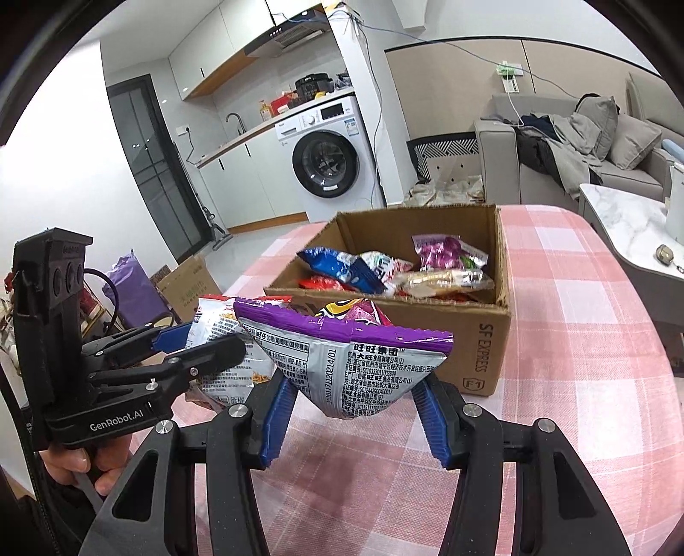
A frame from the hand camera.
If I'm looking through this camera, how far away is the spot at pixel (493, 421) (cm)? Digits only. 6.8
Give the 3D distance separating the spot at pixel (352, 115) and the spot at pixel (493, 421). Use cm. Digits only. 180.0
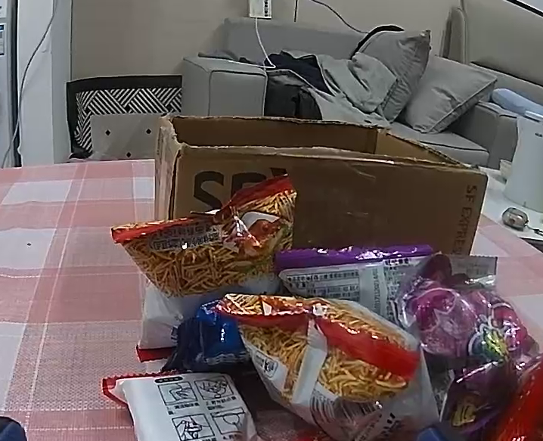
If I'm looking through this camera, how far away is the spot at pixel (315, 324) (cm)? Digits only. 19.1
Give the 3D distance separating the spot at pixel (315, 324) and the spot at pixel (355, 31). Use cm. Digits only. 251.2
